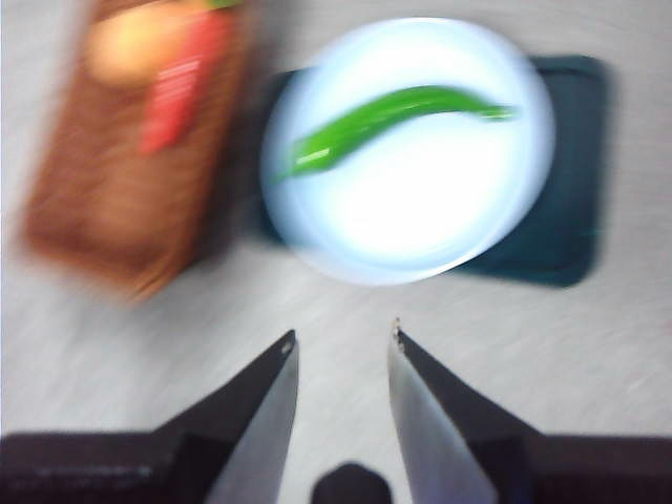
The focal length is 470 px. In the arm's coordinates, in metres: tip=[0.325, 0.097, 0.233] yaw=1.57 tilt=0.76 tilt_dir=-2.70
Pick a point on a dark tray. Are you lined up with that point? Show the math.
Dark tray: at (549, 249)
Spot straight below the gripper: (464, 386)
Error right in the image ≈ 0.062 m
Error up in the image ≈ 0.087 m
Image right, in the arm's axes = (cos(yaw), sin(yaw)) = (cos(1.57), sin(1.57)) = (0.001, 1.000)
Image up, in the arm's axes = (-sin(yaw), cos(yaw)) = (-1.000, 0.001)
Move = error right × image right + error up × image up = 0.062 × (0.001, 1.000) + 0.087 × (-1.000, 0.001) = (-0.087, 0.062) m
Target = tip + move = (0.325, 0.097) + (-0.087, 0.062) = (0.238, 0.159) m
Distance to move = √((-0.087)² + 0.062²) = 0.107 m
Lined up (within 0.02 m)? 0.107 ≥ 0.02, so no
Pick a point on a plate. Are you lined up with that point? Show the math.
Plate: at (433, 191)
Spot straight below the gripper: (464, 386)
Error right in the image ≈ -0.011 m
Error up in the image ≈ 0.137 m
Image right, in the arm's axes = (cos(yaw), sin(yaw)) = (cos(1.57), sin(1.57)) = (0.001, 1.000)
Image up, in the arm's axes = (-sin(yaw), cos(yaw)) = (-1.000, 0.001)
Move = error right × image right + error up × image up = -0.011 × (0.001, 1.000) + 0.137 × (-1.000, 0.001) = (-0.137, -0.011) m
Target = tip + move = (0.325, 0.097) + (-0.137, -0.011) = (0.188, 0.086) m
Distance to move = √((-0.137)² + (-0.011)²) = 0.137 m
Lined up (within 0.02 m)? 0.137 ≥ 0.02, so no
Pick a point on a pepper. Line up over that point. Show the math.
Pepper: at (316, 152)
Spot straight below the gripper: (464, 386)
Error right in the image ≈ -0.093 m
Error up in the image ≈ 0.169 m
Image right, in the arm's axes = (cos(yaw), sin(yaw)) = (cos(1.57), sin(1.57)) = (0.001, 1.000)
Image up, in the arm's axes = (-sin(yaw), cos(yaw)) = (-1.000, 0.001)
Move = error right × image right + error up × image up = -0.093 × (0.001, 1.000) + 0.169 × (-1.000, 0.001) = (-0.169, -0.093) m
Target = tip + move = (0.325, 0.097) + (-0.169, -0.093) = (0.156, 0.004) m
Distance to move = √((-0.169)² + (-0.093)²) = 0.193 m
Lined up to begin with (within 0.02 m)? 0.193 ≥ 0.02, so no
